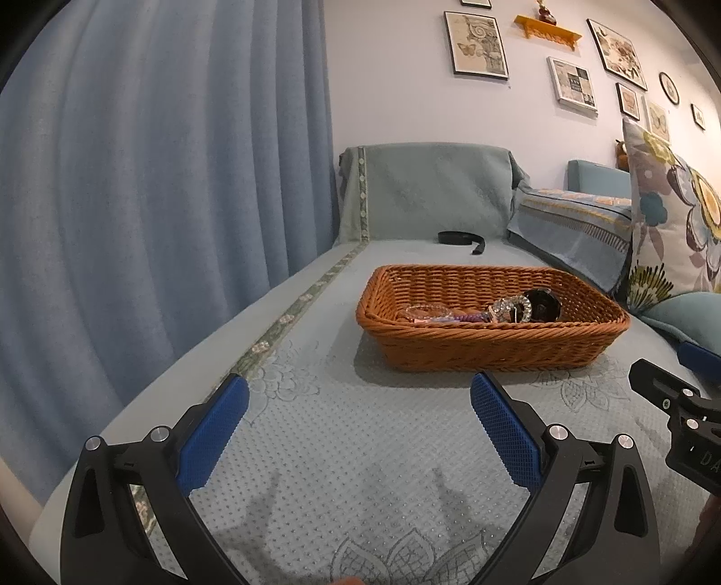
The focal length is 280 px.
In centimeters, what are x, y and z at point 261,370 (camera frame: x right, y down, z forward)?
(-10.9, 8.0, 28.5)

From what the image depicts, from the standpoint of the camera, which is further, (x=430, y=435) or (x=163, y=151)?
(x=163, y=151)

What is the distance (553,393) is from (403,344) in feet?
0.502

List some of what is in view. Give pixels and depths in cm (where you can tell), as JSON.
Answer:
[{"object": "clear bangle", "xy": [421, 312]}, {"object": "orange wicker basket", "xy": [491, 349], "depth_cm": 21.9}, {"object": "crystal bracelet", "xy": [509, 309]}, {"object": "black watch", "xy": [543, 306], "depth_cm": 27.4}, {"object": "black strap", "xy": [459, 239], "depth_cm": 100.2}]

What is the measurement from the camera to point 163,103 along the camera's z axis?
30.3 cm

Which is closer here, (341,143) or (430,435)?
(430,435)

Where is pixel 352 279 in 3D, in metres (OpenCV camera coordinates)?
(-0.017, -0.039, 0.580)

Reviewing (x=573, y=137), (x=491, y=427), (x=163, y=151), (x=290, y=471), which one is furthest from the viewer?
(x=573, y=137)

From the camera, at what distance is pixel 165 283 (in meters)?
0.404

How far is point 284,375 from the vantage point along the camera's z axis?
274mm

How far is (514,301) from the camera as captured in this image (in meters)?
0.276

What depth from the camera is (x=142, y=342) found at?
0.334m

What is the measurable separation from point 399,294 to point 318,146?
959mm

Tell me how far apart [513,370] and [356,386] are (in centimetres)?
15.6

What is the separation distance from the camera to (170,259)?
16.14 inches

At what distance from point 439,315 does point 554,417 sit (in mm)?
204

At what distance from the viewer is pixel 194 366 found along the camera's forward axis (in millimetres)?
308

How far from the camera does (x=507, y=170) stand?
1.043 m
